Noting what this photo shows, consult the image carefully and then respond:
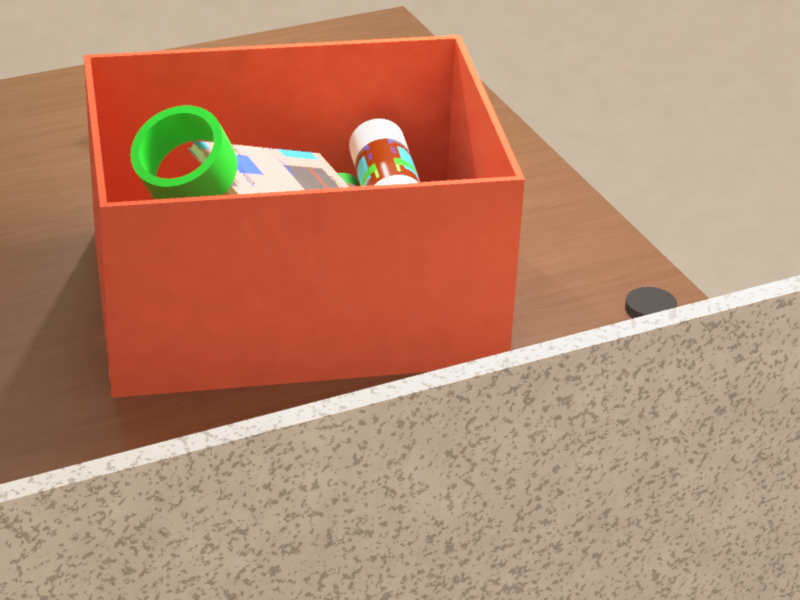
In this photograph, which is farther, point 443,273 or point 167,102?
point 167,102

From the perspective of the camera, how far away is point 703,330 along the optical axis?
68.07 inches

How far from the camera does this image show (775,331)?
1772mm

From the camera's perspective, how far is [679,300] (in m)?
2.103

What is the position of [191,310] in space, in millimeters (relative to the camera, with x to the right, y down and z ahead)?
(-200, 10, 1888)

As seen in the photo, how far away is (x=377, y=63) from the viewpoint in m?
2.107

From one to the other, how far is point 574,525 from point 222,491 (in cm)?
37.4

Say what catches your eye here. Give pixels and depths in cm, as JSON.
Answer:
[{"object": "cap", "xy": [648, 301], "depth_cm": 207.8}]

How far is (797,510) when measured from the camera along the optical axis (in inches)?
76.01

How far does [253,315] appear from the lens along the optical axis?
1904 mm

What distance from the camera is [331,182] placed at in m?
2.063

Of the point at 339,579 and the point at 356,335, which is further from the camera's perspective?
the point at 356,335

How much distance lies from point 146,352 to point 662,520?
51.9 cm

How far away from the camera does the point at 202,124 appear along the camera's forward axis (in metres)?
1.929

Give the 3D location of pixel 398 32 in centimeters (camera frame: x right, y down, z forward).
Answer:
(-0.2, -35.2, 259.4)

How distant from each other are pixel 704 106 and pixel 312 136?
2.378 metres

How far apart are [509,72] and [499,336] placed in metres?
2.569

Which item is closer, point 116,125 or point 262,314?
point 262,314
